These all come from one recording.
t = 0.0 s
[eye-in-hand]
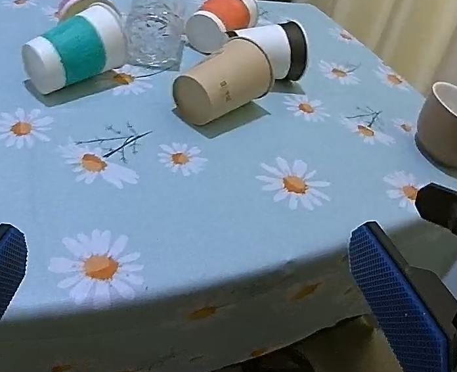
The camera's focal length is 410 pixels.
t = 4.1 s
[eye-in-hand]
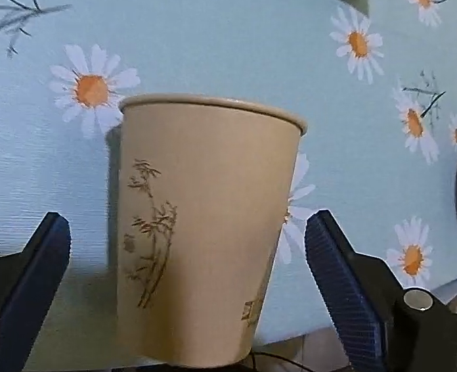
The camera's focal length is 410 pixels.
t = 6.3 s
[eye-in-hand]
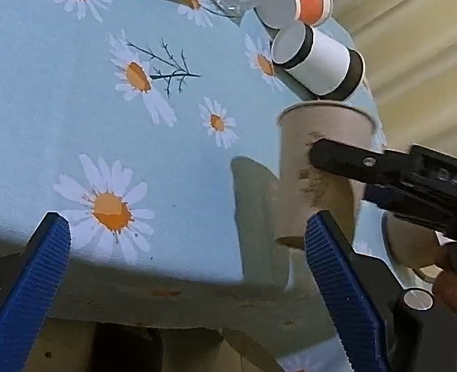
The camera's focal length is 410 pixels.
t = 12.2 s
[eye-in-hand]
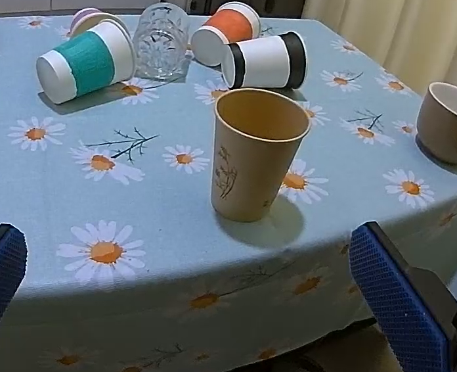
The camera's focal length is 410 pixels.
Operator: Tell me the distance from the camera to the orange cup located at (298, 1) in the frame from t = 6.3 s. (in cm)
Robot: 41.5 centimetres
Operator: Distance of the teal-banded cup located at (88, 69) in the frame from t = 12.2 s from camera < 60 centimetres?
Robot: yes
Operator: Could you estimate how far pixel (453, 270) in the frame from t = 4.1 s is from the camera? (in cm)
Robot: 30.0 centimetres
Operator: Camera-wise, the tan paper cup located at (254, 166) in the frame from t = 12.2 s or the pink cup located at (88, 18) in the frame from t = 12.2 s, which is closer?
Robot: the tan paper cup
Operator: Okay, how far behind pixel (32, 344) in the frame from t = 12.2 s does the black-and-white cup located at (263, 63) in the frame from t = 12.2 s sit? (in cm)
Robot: 19.1 centimetres
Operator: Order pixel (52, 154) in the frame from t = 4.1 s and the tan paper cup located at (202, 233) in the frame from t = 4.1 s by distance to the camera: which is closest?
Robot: the tan paper cup located at (202, 233) in the frame from t = 4.1 s
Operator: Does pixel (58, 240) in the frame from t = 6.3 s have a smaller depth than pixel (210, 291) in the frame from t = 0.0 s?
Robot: yes
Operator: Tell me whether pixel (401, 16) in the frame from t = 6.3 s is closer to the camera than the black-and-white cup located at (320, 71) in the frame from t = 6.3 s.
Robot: no
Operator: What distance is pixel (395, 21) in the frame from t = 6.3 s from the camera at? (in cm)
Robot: 116.1 centimetres
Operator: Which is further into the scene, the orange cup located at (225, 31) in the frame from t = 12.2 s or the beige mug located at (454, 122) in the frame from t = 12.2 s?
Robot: the orange cup
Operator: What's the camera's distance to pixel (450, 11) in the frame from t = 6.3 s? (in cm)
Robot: 103.3 centimetres
